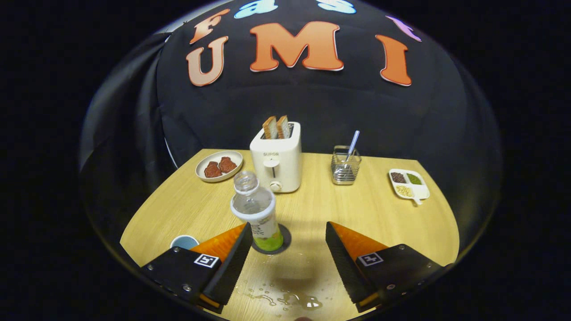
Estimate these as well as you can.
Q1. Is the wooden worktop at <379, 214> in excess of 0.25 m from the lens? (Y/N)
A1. Y

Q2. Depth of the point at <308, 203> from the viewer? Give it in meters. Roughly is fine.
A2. 0.38 m

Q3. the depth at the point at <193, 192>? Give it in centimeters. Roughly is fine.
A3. 43 cm

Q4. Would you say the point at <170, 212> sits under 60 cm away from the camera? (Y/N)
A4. Y

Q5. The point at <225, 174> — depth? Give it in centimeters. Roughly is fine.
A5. 46 cm

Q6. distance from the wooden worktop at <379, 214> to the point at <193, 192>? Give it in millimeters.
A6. 594 mm

